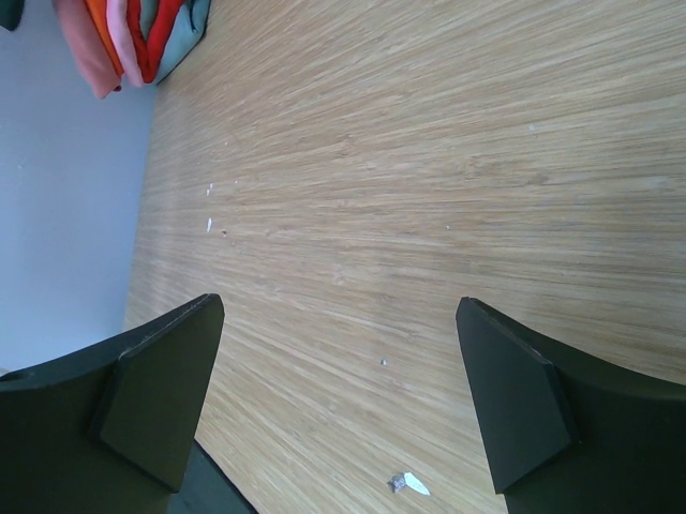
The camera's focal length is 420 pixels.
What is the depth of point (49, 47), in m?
0.681
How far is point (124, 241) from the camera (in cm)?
77.8
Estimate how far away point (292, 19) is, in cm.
36.3
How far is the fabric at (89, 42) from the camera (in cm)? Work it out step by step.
Physical size ~ 4.2 cm
Edge pixels: (72, 51), (100, 38)
Size in pixels = sqrt((100 - 72)**2 + (51 - 38)**2) = 31 px
Depth = focal length * physical size / size in pixels = 420 * 4.2 / 31 = 56.9 cm
